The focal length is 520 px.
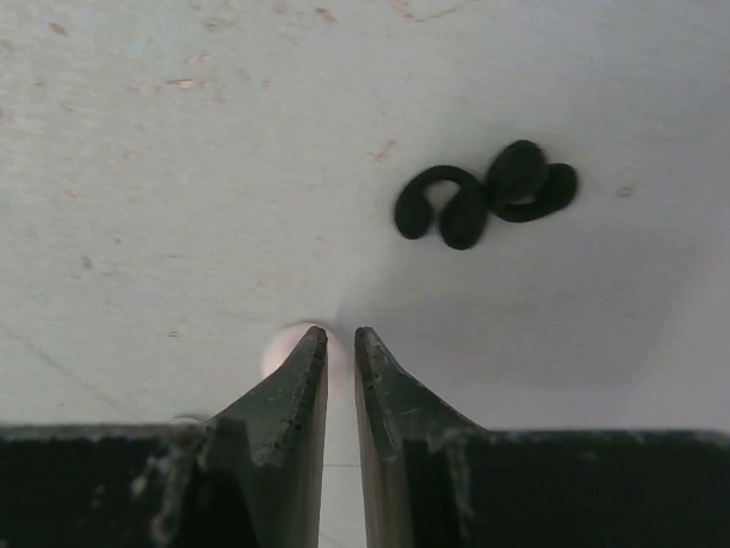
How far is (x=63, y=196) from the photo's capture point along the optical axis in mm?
133

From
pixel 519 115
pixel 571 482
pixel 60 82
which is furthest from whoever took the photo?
pixel 519 115

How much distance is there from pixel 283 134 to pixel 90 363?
0.310 ft

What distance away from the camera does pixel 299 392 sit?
0.308 ft

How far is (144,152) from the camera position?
0.430 feet

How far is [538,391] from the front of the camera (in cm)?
19.3

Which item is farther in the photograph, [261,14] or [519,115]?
[519,115]

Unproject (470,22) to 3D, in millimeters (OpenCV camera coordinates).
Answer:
(26, -64, 130)

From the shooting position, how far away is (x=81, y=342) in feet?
0.50

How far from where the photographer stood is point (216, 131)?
5.19 inches

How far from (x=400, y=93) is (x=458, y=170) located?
1.03 inches

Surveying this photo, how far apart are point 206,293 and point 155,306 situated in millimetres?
16

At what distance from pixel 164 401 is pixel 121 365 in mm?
19

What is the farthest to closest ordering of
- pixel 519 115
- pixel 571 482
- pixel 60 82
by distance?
pixel 519 115 > pixel 60 82 > pixel 571 482

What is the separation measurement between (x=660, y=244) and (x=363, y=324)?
0.10 metres

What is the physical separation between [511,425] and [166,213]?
5.78 inches

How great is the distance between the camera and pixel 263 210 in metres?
0.14

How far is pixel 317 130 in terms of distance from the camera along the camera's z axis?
0.14 metres

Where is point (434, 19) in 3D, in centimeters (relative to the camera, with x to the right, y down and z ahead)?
(1.7, -6.4, 12.9)

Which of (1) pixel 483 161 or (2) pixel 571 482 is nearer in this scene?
(2) pixel 571 482

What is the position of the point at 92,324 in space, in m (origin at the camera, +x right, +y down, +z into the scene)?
(-0.083, 0.015, 0.151)

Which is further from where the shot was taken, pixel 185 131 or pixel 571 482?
pixel 185 131

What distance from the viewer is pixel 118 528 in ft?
0.10
